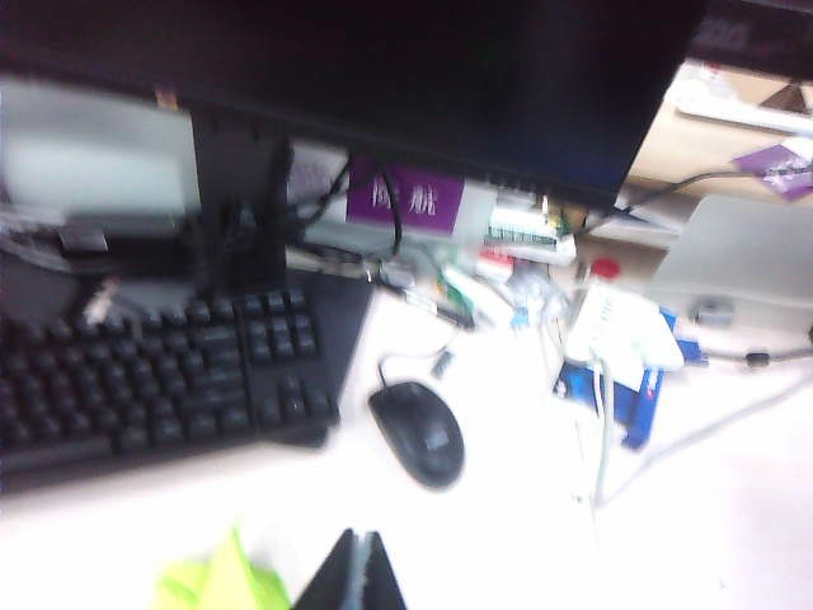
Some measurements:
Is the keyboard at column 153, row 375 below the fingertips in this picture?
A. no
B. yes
A
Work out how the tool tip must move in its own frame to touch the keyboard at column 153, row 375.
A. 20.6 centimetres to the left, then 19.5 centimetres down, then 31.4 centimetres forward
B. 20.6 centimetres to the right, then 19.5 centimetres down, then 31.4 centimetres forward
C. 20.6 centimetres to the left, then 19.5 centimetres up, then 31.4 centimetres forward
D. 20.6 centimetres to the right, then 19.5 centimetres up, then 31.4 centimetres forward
A
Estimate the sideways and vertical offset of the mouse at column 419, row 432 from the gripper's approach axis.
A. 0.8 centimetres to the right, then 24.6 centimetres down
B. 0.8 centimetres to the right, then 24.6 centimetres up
A
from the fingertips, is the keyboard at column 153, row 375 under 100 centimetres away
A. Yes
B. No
A
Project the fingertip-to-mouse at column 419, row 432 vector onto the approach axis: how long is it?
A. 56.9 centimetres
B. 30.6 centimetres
B
